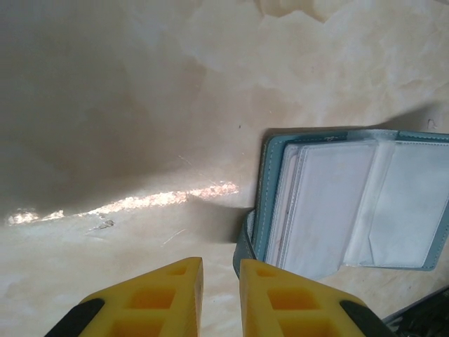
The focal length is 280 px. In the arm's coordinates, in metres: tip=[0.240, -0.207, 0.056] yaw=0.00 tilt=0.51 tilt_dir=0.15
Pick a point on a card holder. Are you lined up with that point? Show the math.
Card holder: pixel (351, 203)
Where the gripper would land: (176, 213)
Offset right in the image ≈ 0.111 m
Offset up in the image ≈ -0.017 m (measured in the arm's xy plane; from this camera angle, the point appears above the landing spot)
Image right, in the arm's axes = (cos(yaw), sin(yaw)) = (cos(0.00), sin(0.00)) = (1.000, 0.000)
Image up, in the arm's axes = (-sin(yaw), cos(yaw)) = (0.000, 1.000)
Move = offset right × image right + offset up × image up = 0.111 × (1.000, 0.000) + (-0.017) × (0.000, 1.000) = (0.111, -0.017) m
New position = tip + move = (0.240, -0.207) + (0.111, -0.017) = (0.351, -0.224) m
Distance to move = √(0.111² + (-0.017)²) = 0.112 m
Lined up (within 0.02 m)? 0.112 ≥ 0.02, so no
